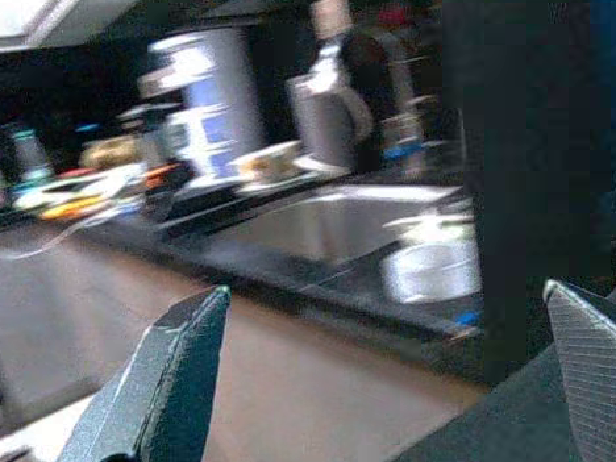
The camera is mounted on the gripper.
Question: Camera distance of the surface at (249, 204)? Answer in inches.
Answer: From the lens, the surface at (249, 204) is about 42.5 inches away.

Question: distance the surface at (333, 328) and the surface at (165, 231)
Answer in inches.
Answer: The estimated distance from the surface at (165, 231) to the surface at (333, 328) is 20.3 inches.

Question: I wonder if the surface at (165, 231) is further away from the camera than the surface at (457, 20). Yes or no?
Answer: Yes.

